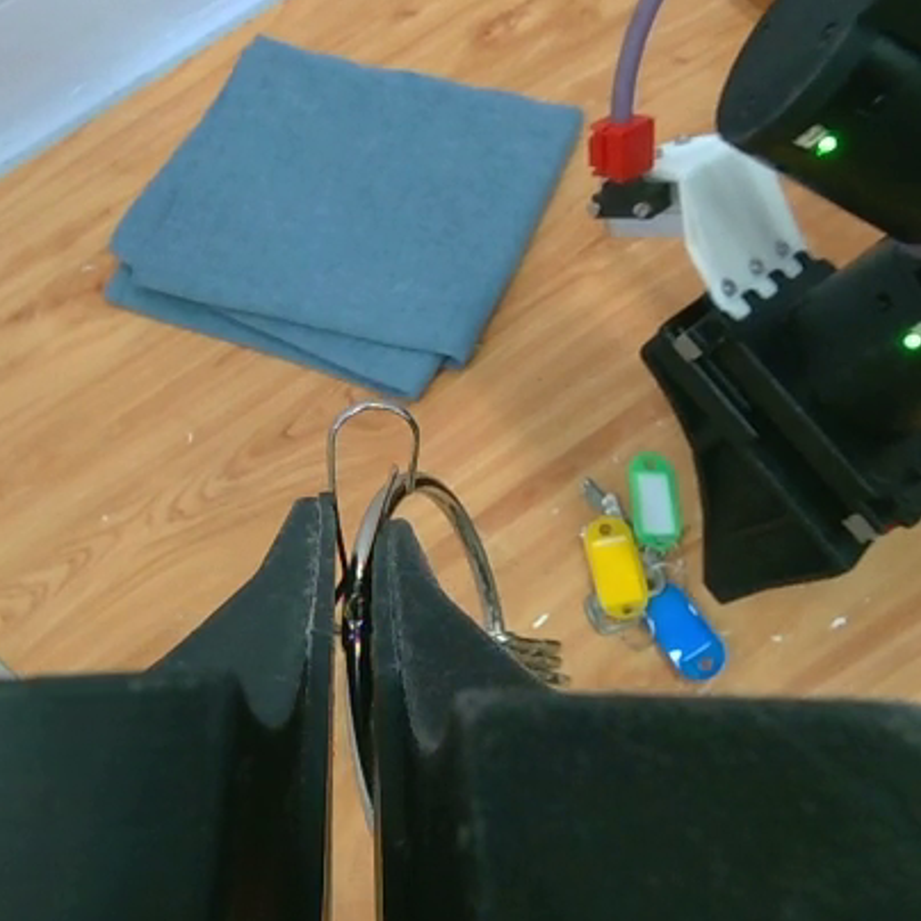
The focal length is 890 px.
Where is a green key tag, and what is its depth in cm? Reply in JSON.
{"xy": [653, 477], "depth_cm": 42.1}
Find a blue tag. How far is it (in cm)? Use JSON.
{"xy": [689, 641], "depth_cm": 38.0}
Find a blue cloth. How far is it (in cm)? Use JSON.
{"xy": [343, 215], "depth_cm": 53.5}
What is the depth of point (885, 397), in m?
0.269
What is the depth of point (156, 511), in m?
0.490
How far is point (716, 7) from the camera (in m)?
0.560
